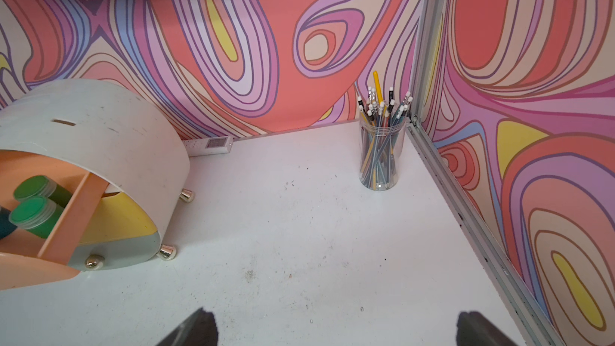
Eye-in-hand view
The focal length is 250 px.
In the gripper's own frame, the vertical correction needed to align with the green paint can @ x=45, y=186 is 4.7 cm down.
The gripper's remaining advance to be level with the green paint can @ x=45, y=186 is 19.7 cm.
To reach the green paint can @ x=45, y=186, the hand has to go left.
